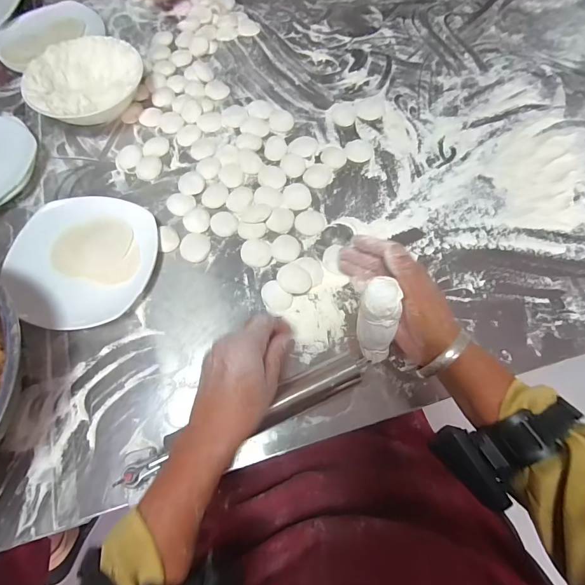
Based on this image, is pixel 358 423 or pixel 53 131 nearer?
pixel 358 423

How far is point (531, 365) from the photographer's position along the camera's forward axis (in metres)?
0.41

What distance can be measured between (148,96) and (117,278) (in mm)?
327

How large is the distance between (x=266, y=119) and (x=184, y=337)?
35.7 centimetres

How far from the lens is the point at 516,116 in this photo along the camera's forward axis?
1.867 ft

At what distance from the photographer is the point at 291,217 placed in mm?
479

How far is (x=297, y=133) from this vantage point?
0.55 meters

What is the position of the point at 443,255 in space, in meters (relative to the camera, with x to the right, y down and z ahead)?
(0.190, -0.046, 0.464)

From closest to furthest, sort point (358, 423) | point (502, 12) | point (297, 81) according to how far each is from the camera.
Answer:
point (358, 423) < point (297, 81) < point (502, 12)

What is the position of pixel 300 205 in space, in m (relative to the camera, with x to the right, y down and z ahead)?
(0.010, -0.116, 0.487)

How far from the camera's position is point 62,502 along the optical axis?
340 mm

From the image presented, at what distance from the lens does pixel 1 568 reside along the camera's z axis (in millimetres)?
435

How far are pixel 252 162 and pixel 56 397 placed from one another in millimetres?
384

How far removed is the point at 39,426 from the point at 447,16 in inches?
35.26

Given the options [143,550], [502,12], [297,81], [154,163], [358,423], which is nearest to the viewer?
[143,550]

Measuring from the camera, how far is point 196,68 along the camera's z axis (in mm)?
593

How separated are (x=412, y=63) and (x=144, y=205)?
505 mm

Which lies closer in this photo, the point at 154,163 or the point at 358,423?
the point at 358,423

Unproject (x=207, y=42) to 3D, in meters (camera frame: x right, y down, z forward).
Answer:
(-0.147, -0.427, 0.619)

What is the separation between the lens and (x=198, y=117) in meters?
0.54

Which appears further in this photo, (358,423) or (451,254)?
(451,254)

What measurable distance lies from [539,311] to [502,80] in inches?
15.89

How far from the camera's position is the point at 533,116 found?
0.57 metres
